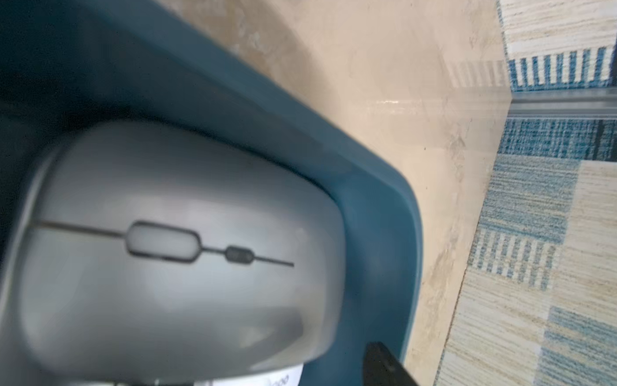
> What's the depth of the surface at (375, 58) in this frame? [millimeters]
Roughly 187 millimeters
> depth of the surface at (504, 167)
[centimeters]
Roughly 56.4 centimeters
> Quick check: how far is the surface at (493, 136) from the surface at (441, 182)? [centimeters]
Roughly 20.8 centimeters
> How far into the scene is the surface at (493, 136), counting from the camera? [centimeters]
Roughly 46.6 centimeters
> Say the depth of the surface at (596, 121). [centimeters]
Roughly 50.6 centimeters
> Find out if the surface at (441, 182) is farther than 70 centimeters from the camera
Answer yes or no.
No
